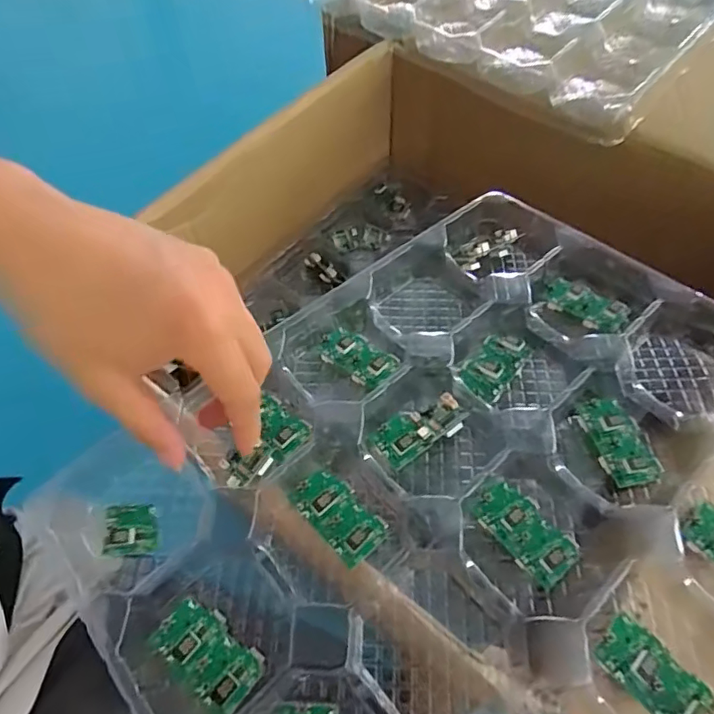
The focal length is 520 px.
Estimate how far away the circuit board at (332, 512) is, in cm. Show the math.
Edge pixels: (304, 478), (373, 552)
Actual span ≈ 5.8 cm
Apparent span = √((373 − 304)² + (552 − 478)²) = 101 px
Distance from the camera = focal length × actual span / apparent span = 520 × 5.8 / 101 = 29.9 cm
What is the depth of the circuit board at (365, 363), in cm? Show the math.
Edge pixels: (323, 335), (388, 377)
Actual span ≈ 5.4 cm
Apparent span = √((388 − 323)² + (377 − 335)²) = 77 px
Distance from the camera = focal length × actual span / apparent span = 520 × 5.4 / 77 = 36.5 cm
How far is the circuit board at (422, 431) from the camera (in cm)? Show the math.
Edge pixels: (374, 457), (458, 402)
Actual span ≈ 6.3 cm
Apparent span = √((458 − 374)² + (457 − 402)²) = 100 px
Distance from the camera = focal length × actual span / apparent span = 520 × 6.3 / 100 = 32.8 cm
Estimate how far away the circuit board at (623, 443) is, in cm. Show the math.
Edge pixels: (593, 397), (641, 487)
Actual span ≈ 6.2 cm
Apparent span = √((641 − 593)² + (487 − 397)²) = 102 px
Distance from the camera = focal length × actual span / apparent span = 520 × 6.2 / 102 = 31.6 cm
